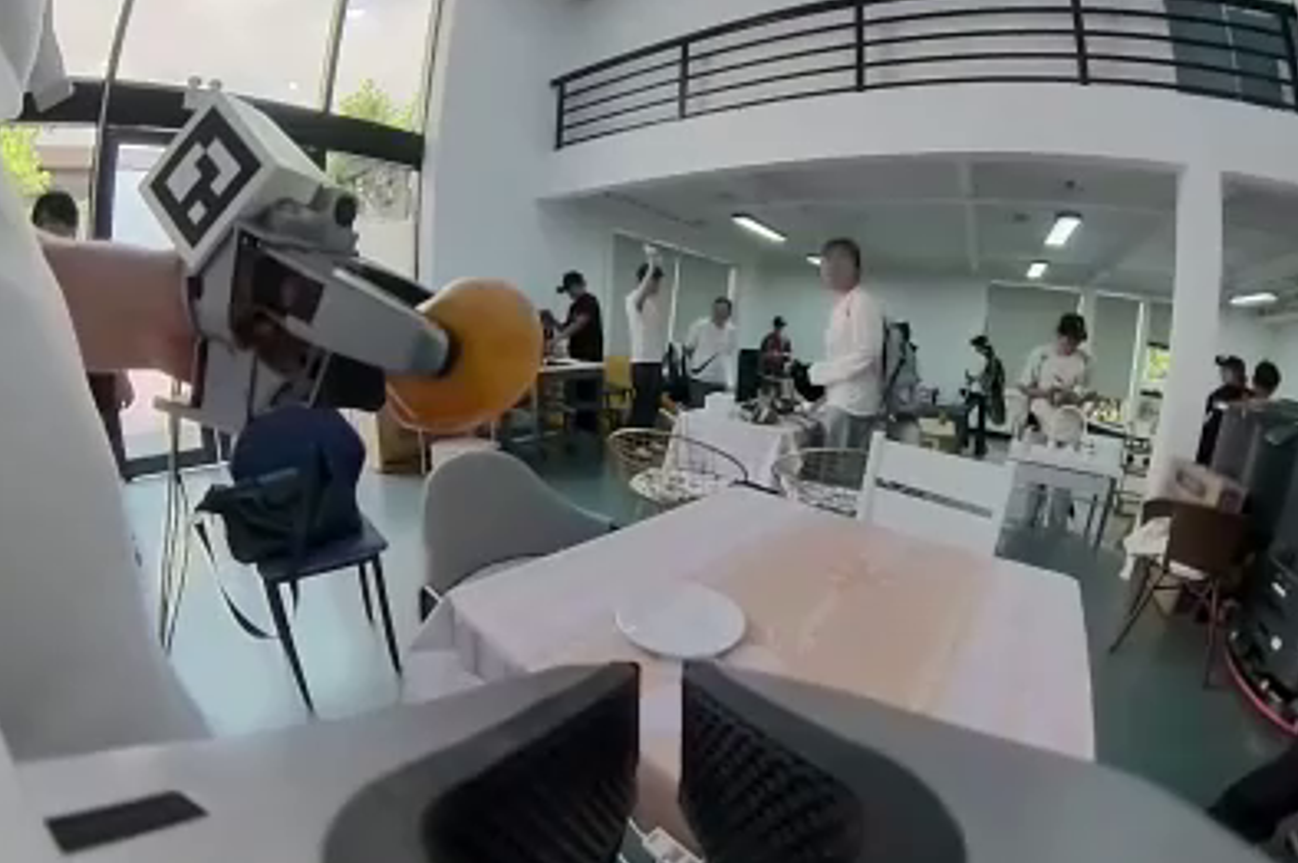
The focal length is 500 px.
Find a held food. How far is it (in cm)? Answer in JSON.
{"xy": [472, 354], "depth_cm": 22.2}
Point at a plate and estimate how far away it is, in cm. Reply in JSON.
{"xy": [686, 620], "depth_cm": 55.8}
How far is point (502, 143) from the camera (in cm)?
410.4
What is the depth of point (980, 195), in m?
3.575
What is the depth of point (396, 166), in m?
3.680
